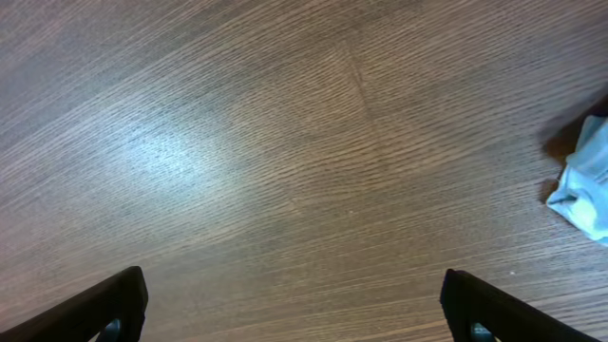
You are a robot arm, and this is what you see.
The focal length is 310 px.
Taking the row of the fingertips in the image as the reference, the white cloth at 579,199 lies above it.
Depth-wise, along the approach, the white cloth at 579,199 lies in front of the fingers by 0.091 metres.
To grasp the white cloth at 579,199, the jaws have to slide right.
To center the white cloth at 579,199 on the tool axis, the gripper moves 0.169 metres right and 0.022 metres down.
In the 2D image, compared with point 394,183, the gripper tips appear lower.
